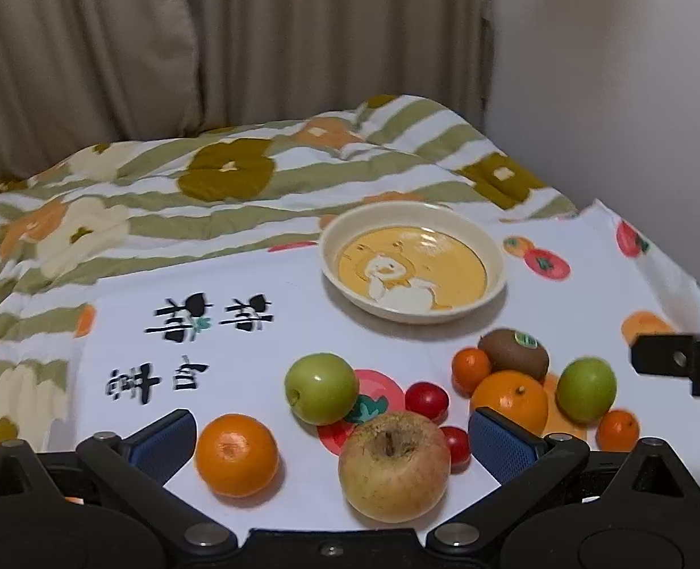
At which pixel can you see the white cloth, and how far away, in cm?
[282,314], 41.2 cm

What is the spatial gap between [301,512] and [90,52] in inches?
56.38

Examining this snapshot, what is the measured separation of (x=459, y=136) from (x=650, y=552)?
121.7 cm

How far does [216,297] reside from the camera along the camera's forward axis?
16.93 inches

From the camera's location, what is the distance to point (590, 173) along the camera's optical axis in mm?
1057

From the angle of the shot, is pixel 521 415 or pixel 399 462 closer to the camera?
pixel 399 462

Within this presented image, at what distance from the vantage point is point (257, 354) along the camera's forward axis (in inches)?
14.61

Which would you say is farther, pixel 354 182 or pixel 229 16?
pixel 229 16

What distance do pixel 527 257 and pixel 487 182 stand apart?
593 mm

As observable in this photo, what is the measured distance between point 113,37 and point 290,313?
3.806ft

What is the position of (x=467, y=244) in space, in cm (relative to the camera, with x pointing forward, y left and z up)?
(48.5, -13.9, 4.8)

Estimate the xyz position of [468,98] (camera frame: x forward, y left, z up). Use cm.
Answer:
(147.0, -45.5, 71.5)

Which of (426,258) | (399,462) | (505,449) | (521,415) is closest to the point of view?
(505,449)

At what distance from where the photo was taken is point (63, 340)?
2.072 ft

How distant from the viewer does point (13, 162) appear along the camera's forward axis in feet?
3.757

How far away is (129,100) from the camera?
3.682ft

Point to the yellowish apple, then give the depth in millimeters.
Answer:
(394, 468), 227 millimeters

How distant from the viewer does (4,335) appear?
63.8cm

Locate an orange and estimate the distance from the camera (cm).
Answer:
(237, 455), 25.2 cm

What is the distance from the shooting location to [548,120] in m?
1.175
